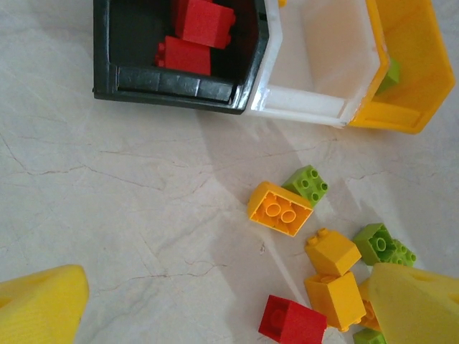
The photo shows the red lego at x=177, y=54, relative to the yellow lego at x=275, y=207, on the left.
To place the red lego at x=177, y=54 at the lime green lego at x=305, y=183, the robot would have to move it horizontally to the right in the image.
For the lime green lego at x=305, y=183 versus the red lego at x=177, y=54 in the camera frame, the vertical direction is down.
In this shot, the vertical image direction of the red lego at x=177, y=54 with respect to the yellow lego at x=275, y=207 is up.
